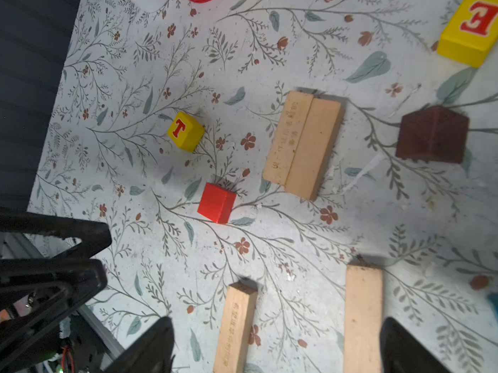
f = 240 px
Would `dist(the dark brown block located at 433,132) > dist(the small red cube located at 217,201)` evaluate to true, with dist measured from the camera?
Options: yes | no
no
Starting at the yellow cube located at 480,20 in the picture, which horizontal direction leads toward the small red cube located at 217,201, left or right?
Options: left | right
left
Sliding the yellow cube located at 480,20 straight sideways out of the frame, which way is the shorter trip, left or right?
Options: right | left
right
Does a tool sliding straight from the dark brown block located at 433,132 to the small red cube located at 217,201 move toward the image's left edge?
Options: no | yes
yes
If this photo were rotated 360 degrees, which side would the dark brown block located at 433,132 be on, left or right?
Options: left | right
right
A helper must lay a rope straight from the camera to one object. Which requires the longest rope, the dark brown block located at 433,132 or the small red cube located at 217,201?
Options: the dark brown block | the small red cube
the small red cube
